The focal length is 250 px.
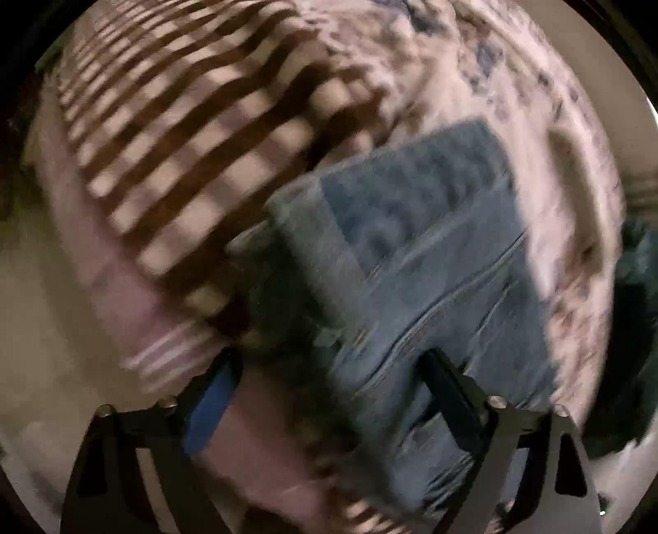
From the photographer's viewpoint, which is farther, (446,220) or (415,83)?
(415,83)

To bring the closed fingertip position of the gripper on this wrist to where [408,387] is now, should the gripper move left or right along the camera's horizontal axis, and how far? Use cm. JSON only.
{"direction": "right", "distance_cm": 3.2}

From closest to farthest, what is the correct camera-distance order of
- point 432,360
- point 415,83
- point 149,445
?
1. point 149,445
2. point 432,360
3. point 415,83

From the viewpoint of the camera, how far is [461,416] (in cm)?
7.1

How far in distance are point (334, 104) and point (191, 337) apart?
13.9 centimetres

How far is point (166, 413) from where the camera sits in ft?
0.201

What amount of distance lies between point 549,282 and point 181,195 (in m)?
0.340

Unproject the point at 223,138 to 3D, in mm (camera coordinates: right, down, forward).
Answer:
(-51, -67, 100)

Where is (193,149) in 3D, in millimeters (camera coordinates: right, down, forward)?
(-65, -61, 97)

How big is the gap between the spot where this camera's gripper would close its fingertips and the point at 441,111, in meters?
0.178

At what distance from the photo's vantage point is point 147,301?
0.340ft

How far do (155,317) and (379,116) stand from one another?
163mm

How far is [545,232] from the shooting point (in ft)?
0.665

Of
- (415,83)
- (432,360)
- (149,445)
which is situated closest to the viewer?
(149,445)

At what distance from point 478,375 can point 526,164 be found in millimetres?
228

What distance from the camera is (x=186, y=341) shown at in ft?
0.370

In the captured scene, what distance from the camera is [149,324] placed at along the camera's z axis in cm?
10.6

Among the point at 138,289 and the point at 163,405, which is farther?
the point at 138,289

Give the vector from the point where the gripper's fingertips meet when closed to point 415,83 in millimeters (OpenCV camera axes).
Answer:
(62, -178, 8)

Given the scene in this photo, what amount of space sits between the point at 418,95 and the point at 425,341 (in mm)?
163

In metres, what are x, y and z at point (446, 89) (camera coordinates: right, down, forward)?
(0.095, -0.154, 0.149)

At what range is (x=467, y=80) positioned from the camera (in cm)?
16.0

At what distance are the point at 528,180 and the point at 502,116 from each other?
2.84 inches

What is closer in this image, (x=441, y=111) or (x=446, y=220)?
(x=446, y=220)

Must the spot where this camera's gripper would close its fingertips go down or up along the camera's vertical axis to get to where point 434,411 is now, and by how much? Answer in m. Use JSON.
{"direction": "down", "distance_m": 0.029}

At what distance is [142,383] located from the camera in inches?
4.31

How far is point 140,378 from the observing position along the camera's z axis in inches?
4.28
